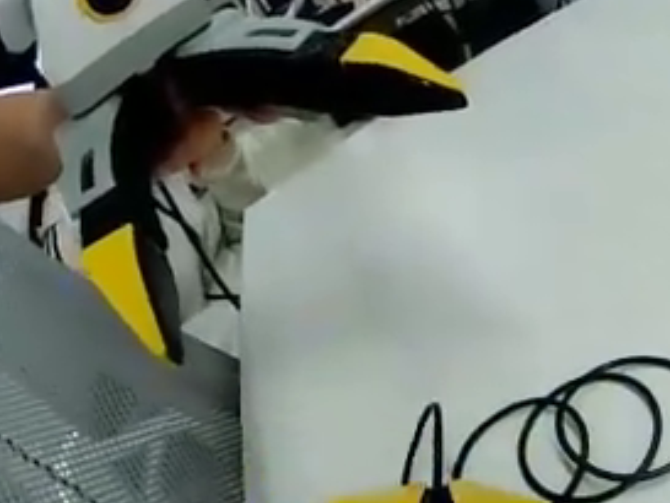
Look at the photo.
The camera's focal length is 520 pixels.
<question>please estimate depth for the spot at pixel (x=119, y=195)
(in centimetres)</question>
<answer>17.0 centimetres.</answer>
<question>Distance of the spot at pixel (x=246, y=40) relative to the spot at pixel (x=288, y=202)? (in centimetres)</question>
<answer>28.1 centimetres.</answer>
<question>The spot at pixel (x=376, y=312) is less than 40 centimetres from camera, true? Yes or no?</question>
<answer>Yes.</answer>
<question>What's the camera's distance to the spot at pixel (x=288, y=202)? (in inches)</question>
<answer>19.1 inches.</answer>
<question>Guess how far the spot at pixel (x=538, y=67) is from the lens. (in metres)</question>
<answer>0.401 metres.</answer>
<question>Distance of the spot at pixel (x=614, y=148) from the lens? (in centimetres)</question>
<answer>23.4 centimetres.</answer>
